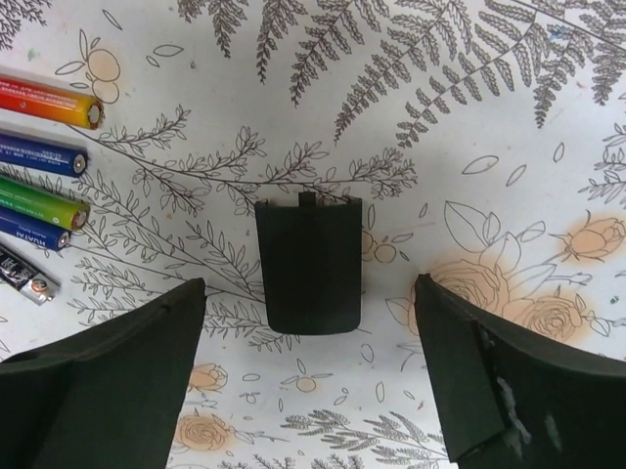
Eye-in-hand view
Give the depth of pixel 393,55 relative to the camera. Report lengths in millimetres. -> Roughly 118 millimetres.
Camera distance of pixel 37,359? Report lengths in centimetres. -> Around 7.3 centimetres.
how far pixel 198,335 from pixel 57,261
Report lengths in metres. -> Just about 0.068 metres.
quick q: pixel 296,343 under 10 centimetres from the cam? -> No.
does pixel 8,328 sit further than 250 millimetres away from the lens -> No.
